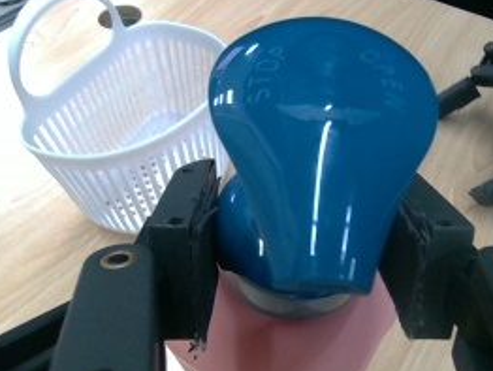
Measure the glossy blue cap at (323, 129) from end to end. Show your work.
True size ≈ 5.4 cm
Endpoints: (323, 17), (323, 290)
Size in pixels = 290 − 17 = 273 px
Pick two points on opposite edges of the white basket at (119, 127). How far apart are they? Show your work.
True size ≈ 14.9 cm
Endpoints: (115, 10), (122, 230)
Size in pixels = √((122 − 115)² + (230 − 10)²) = 220 px
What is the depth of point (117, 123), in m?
0.31
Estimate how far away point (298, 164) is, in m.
0.07
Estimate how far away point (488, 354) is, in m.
0.07
